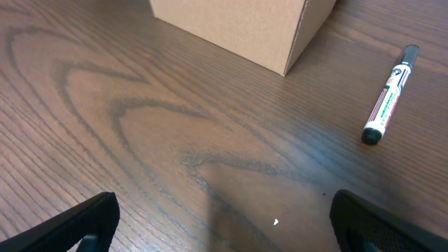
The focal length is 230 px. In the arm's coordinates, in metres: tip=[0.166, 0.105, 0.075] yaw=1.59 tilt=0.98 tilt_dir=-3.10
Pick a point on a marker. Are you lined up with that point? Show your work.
Marker: pixel (376, 123)
Going straight down, the gripper lands at: (225, 232)
Gap right in the picture ≈ 0.131 m
Gap up in the picture ≈ 0.084 m
Picture right, in the arm's axes = (cos(yaw), sin(yaw)) = (cos(1.59), sin(1.59)) = (-0.019, 1.000)
Picture up, in the arm's axes = (-sin(yaw), cos(yaw)) = (-1.000, -0.019)
Move = gap right × picture right + gap up × picture up = 0.131 × (-0.019, 1.000) + 0.084 × (-1.000, -0.019) = (-0.086, 0.129) m
Goal = tip + move = (0.166, 0.105) + (-0.086, 0.129) = (0.080, 0.234) m
Distance to move = √((-0.086)² + 0.129²) = 0.155 m
Lined up (within 0.02 m)? 0.155 ≥ 0.02, so no
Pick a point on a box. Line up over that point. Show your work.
Box: pixel (264, 29)
Going straight down, the gripper lands at: (225, 232)
Gap right in the picture ≈ 0.037 m
Gap up in the picture ≈ 0.164 m
Picture right, in the arm's axes = (cos(yaw), sin(yaw)) = (cos(1.59), sin(1.59)) = (-0.019, 1.000)
Picture up, in the arm's axes = (-sin(yaw), cos(yaw)) = (-1.000, -0.019)
Move = gap right × picture right + gap up × picture up = 0.037 × (-0.019, 1.000) + 0.164 × (-1.000, -0.019) = (-0.165, 0.034) m
Goal = tip + move = (0.166, 0.105) + (-0.165, 0.034) = (0.001, 0.139) m
Distance to move = √((-0.165)² + 0.034²) = 0.168 m
Lined up to begin with (within 0.02 m)? 0.168 ≥ 0.02, so no
